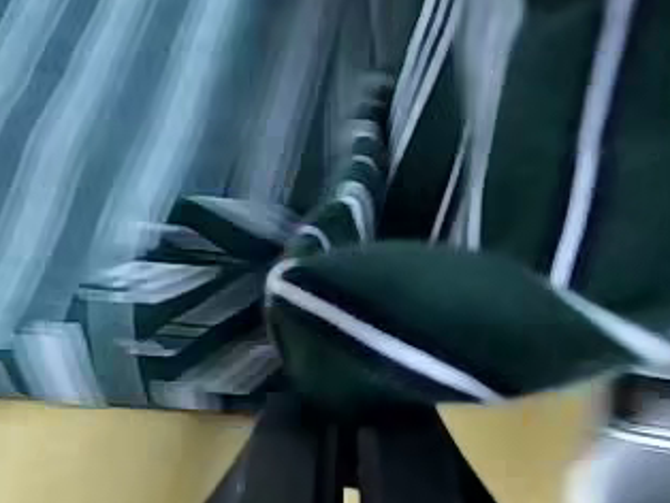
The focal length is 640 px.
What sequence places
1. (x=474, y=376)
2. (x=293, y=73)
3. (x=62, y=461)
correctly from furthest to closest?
(x=293, y=73) → (x=62, y=461) → (x=474, y=376)

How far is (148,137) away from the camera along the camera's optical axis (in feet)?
0.784

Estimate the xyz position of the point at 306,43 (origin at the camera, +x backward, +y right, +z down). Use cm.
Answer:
(-25.6, -1.1, -7.8)

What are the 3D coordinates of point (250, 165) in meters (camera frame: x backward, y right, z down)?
(-0.230, -0.029, -0.030)

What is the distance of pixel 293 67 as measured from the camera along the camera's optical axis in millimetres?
251

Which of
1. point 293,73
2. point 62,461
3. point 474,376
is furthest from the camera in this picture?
point 293,73

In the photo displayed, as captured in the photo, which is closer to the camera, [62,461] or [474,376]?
[474,376]

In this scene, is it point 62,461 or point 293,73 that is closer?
point 62,461

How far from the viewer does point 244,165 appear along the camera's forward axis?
0.756 feet

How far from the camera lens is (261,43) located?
0.845 feet

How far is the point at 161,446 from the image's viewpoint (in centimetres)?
18.4

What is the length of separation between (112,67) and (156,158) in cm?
4.9

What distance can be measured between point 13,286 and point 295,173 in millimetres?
100

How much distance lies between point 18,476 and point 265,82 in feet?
0.522

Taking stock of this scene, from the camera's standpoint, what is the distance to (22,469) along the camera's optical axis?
18.3 centimetres

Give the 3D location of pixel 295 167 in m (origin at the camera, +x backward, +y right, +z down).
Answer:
(-0.229, -0.014, -0.029)

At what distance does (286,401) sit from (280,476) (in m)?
0.011

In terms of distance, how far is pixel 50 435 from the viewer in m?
0.187

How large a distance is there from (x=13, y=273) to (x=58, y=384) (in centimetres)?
4.5

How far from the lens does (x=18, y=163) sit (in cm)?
23.8

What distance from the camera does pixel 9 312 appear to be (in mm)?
206

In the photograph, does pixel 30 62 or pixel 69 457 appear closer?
pixel 69 457

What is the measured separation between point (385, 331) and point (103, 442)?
0.145m
